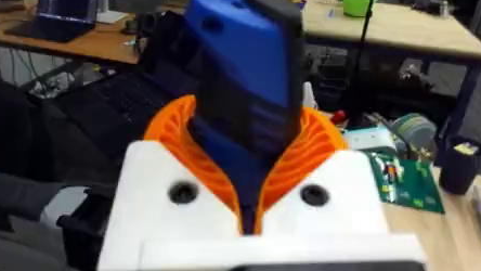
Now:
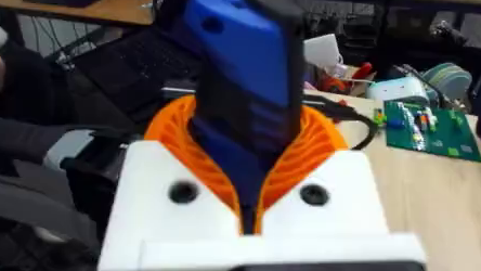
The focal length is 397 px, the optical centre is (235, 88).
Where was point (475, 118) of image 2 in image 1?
[438, 170]
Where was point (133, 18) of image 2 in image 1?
[116, 56]
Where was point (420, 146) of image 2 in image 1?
[389, 197]
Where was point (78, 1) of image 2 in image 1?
[60, 36]
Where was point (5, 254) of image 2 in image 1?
out of view
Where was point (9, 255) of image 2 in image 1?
out of view
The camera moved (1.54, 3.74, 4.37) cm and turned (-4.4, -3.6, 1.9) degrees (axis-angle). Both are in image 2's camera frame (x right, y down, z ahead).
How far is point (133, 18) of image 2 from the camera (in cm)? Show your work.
Match in image 1: (116, 56)
Lens distortion: small
Without the rotation = (116, 56) rotated by (4.4, 3.6, -1.9) degrees = (140, 29)
Shift in y = 29 − 18 = 11 px
Pixels from centre = 29 − 88 = -59 px
Depth = (focal length × move down − pixels from centre × move ahead) ÷ shift = (397 × 3.74 − (-59) × 4.37) ÷ 11 = (1484.78 − (-257.83)) ÷ 11 = 1742.61 ÷ 11 = 158.4 cm
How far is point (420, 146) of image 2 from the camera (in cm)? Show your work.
Match in image 1: (389, 197)
Lens distortion: small
Without the rotation = (389, 197) rotated by (4.4, 3.6, -1.9) degrees = (419, 162)
Shift in y = 162 − 146 = 16 px
Pixels from centre = 162 − 88 = 74 px
Depth = (focal length × move down − pixels from centre × move ahead) ÷ shift = (397 × 3.74 − 74 × 4.37) ÷ 16 = (1484.78 − 323.38) ÷ 16 = 1161.4 ÷ 16 = 72.6 cm
